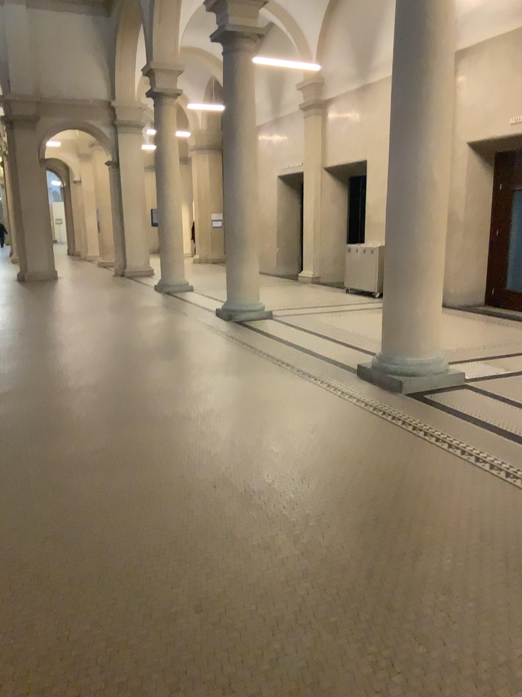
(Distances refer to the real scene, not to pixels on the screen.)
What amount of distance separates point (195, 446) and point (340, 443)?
1.00 meters

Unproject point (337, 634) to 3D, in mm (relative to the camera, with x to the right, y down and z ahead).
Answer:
(290, 1102, 2168)

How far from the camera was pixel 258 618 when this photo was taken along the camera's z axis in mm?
2258

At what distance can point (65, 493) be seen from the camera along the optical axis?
10.8 ft

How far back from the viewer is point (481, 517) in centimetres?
299

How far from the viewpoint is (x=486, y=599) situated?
7.76ft

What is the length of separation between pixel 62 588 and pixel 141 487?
0.95 metres

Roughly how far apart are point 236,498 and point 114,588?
0.94 meters

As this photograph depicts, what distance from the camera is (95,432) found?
422 centimetres

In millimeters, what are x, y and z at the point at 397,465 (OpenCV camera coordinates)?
(860, 782, 3621)

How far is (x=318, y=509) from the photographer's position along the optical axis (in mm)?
3102

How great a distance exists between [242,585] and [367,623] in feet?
1.79

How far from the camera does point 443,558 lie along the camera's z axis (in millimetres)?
2639

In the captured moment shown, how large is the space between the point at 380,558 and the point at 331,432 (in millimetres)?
1592

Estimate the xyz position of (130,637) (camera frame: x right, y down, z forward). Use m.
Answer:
(-0.48, 1.11, 2.16)

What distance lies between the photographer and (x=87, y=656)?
2068mm

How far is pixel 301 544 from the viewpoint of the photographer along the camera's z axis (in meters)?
2.76
